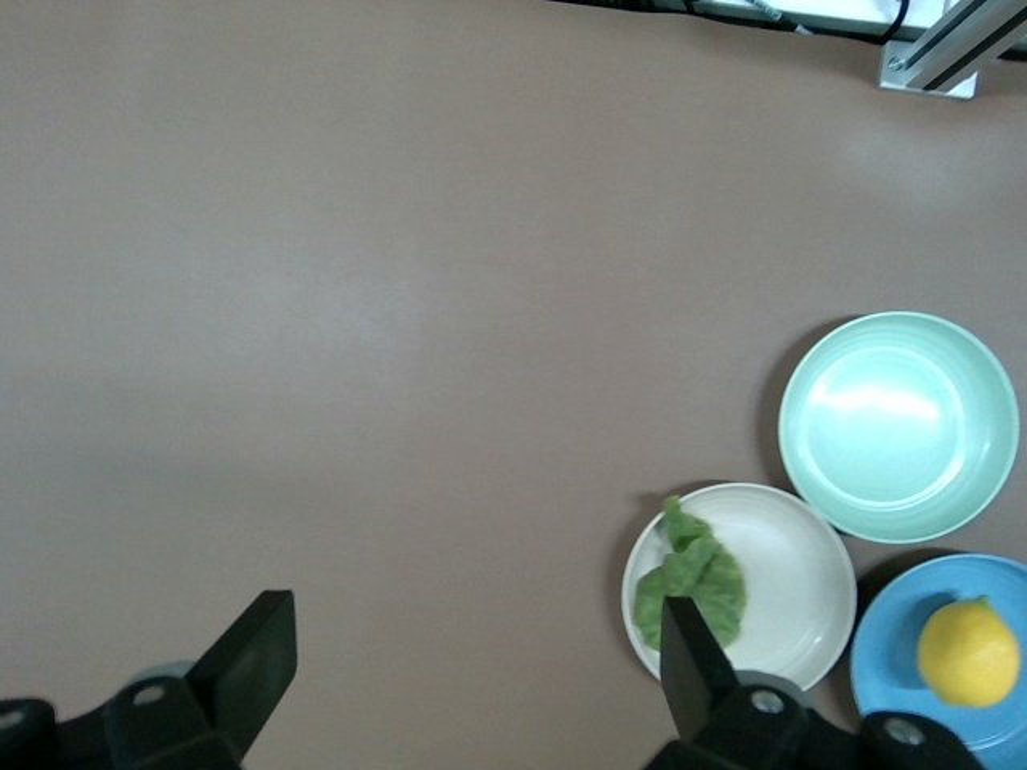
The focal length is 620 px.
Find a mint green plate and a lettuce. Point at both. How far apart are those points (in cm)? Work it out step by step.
Mint green plate: pixel (901, 425), depth ≈ 54.0 cm
Lettuce: pixel (689, 581), depth ≈ 52.6 cm
Gap across the image ≈ 23.1 cm
Depth gap = 54.0 - 52.6 = 1.4 cm
Distance = √(gap across the image² + depth gap²) = √(23.1² + 1.4²) = 23.1 cm
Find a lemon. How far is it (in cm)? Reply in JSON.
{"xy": [970, 653], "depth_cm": 49.0}
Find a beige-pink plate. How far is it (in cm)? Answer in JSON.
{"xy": [795, 560], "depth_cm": 54.3}
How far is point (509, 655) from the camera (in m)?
0.57
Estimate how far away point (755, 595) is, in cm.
54.7
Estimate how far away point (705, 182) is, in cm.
55.4
